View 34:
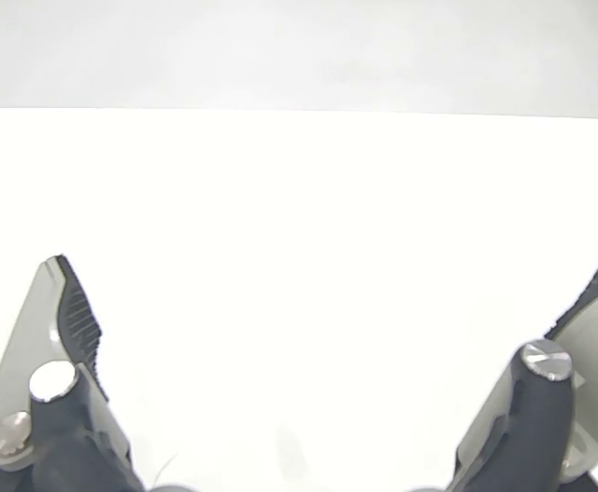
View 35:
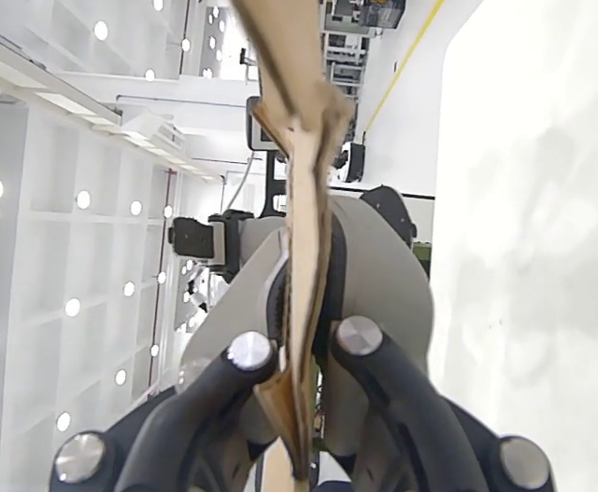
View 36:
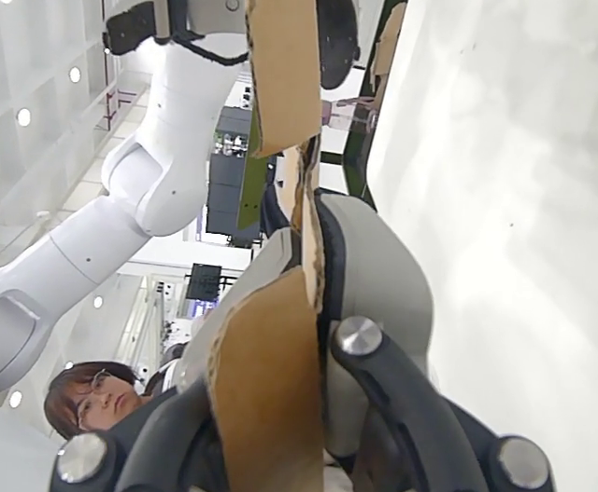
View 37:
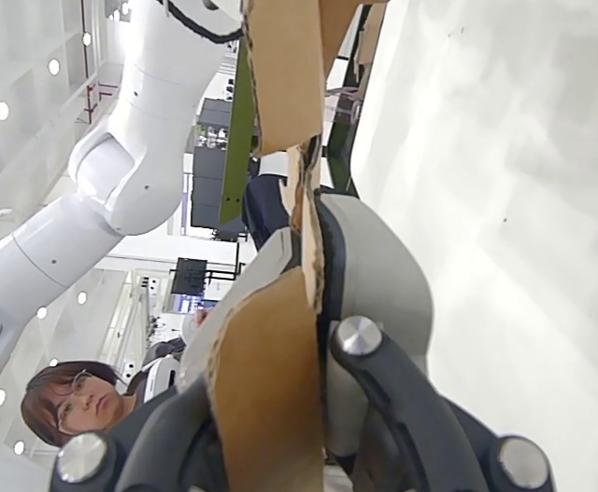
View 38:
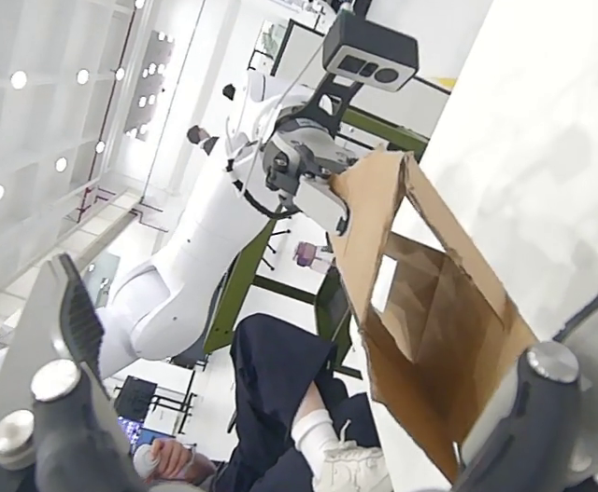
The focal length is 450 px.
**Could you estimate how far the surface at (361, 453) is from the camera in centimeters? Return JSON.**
{"value_cm": 73.2}

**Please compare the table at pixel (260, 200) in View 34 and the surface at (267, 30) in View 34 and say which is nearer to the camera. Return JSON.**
{"value": "table at pixel (260, 200) in View 34"}

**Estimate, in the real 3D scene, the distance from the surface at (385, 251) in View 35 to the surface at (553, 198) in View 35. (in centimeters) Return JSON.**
{"value_cm": 27.3}

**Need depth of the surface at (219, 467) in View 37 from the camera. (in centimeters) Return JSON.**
{"value_cm": 8.0}

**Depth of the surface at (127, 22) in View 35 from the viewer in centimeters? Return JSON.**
{"value_cm": 604.3}

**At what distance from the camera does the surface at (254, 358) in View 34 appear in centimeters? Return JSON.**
{"value_cm": 30.0}

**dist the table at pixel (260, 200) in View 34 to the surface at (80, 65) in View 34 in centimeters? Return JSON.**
{"value_cm": 144.8}

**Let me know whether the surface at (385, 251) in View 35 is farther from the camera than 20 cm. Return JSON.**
{"value": false}

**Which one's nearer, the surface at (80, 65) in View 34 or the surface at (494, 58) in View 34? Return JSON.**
{"value": "surface at (494, 58) in View 34"}

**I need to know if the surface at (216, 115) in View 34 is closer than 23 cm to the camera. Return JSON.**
{"value": false}

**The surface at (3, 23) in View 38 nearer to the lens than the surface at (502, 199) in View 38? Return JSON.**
{"value": false}

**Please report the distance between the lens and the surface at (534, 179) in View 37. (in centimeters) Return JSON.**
{"value_cm": 25.2}

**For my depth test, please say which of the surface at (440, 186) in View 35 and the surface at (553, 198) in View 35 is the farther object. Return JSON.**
{"value": "surface at (440, 186) in View 35"}

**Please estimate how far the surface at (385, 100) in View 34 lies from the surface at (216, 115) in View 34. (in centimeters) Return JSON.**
{"value_cm": 88.7}

